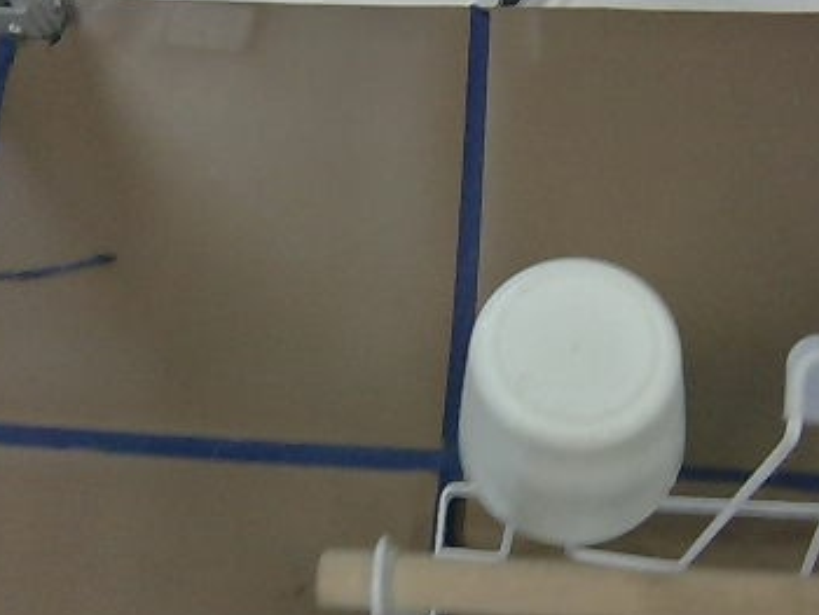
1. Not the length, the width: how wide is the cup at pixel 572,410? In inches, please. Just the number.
2.4
